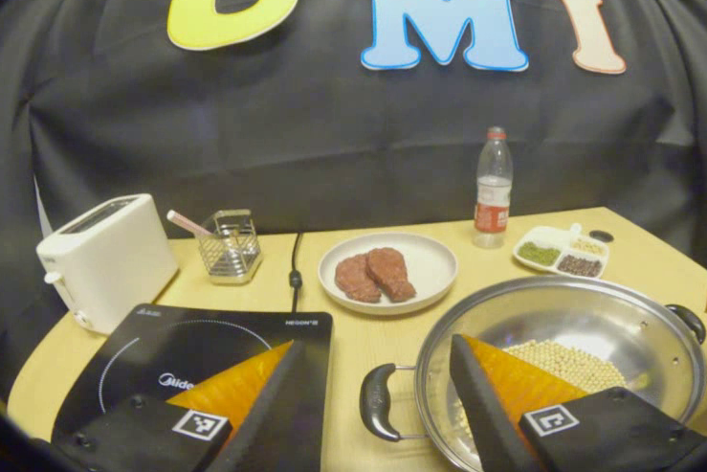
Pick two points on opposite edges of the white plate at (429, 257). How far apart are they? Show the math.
Real size ≈ 21.4 cm
Opposite edges: (318, 273), (455, 273)
Size in pixels = 455 − 318 = 137 px
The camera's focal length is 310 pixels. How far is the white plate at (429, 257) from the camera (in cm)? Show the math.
Depth = focal length × real size / size in pixels = 310 × 21.4 / 137 = 48.4 cm
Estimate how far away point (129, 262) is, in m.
0.357
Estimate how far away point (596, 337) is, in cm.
24.5
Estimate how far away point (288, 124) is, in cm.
56.0
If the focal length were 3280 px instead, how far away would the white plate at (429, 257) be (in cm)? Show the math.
Depth = focal length × real size / size in pixels = 3280 × 21.4 / 137 = 512.4 cm
